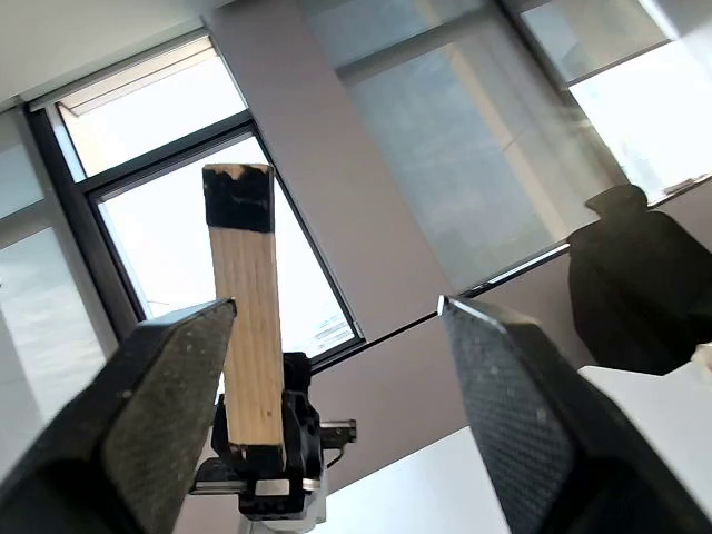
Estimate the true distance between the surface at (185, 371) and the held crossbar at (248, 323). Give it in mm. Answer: roughly 130 mm
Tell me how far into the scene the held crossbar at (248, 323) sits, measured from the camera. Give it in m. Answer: roughly 0.203 m
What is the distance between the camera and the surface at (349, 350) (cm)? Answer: roughly 154.6 cm
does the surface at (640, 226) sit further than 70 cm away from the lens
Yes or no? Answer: yes
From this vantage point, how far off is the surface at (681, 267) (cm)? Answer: roughly 108.8 cm
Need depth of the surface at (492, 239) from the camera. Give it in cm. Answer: roughly 164.3 cm
